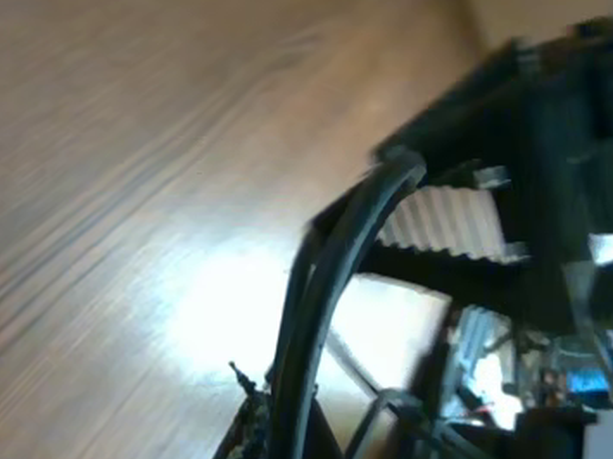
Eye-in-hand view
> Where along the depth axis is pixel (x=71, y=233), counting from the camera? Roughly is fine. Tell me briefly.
The depth of pixel (x=71, y=233) is 0.30 m.
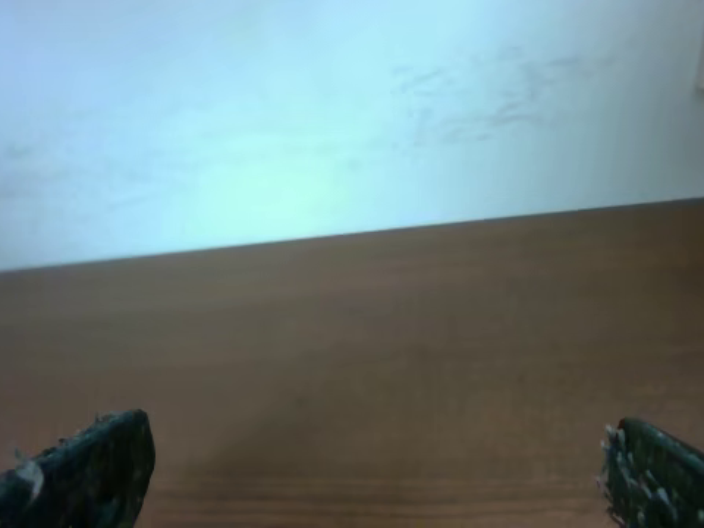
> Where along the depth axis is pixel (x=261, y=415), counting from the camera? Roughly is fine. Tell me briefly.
The depth of pixel (x=261, y=415) is 0.40 m.
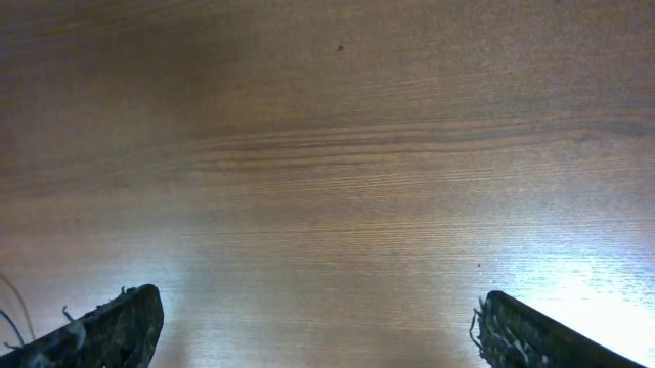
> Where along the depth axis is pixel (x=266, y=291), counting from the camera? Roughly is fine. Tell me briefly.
The depth of pixel (x=266, y=291) is 0.37 m.
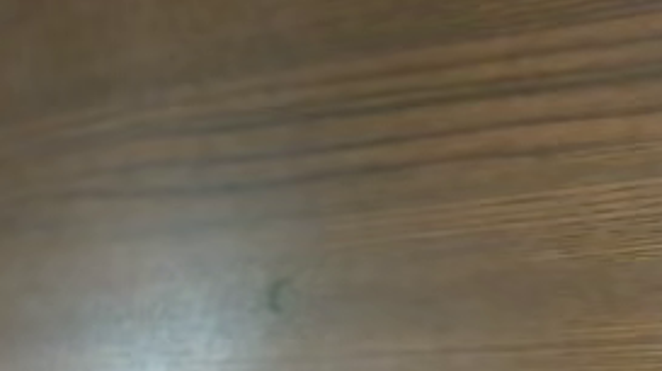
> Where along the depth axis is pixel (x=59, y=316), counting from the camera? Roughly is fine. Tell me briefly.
The depth of pixel (x=59, y=316) is 0.35 m.
